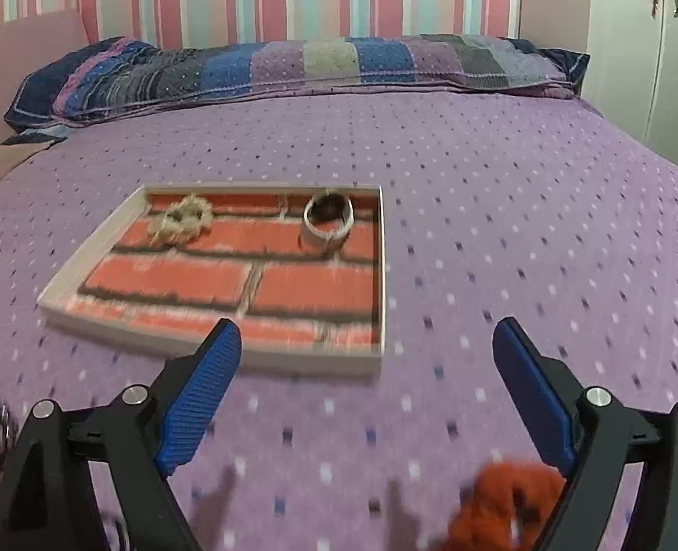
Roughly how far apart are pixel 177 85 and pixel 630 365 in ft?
4.017

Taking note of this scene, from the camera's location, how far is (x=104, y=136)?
804 mm

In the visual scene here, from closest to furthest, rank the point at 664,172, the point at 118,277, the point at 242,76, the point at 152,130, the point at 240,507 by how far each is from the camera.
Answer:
the point at 240,507 → the point at 118,277 → the point at 664,172 → the point at 152,130 → the point at 242,76

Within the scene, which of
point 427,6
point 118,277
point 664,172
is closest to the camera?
point 118,277

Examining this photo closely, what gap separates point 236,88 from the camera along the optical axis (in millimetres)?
922

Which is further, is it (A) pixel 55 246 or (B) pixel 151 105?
(B) pixel 151 105

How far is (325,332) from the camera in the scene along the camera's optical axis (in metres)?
0.288

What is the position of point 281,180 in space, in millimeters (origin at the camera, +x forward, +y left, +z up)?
(499, 84, 135)

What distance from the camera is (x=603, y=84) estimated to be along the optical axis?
2.908 ft

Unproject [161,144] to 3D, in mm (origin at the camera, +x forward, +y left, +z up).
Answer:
(683, 398, 274)

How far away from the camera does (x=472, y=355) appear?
0.849 ft

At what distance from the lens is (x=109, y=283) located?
0.333 metres

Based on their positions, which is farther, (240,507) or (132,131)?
(132,131)

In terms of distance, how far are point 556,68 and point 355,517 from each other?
4.467 feet

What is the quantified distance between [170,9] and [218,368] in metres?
1.883

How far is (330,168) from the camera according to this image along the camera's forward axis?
522mm

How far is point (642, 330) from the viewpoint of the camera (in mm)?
242

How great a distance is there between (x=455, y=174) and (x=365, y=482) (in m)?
0.442

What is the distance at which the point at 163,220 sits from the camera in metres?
0.381

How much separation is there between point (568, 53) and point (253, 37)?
4.452 ft

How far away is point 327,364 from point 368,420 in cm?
4.7

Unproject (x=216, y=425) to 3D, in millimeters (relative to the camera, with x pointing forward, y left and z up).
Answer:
(220, 84, -104)

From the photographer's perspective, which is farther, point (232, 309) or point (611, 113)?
point (611, 113)
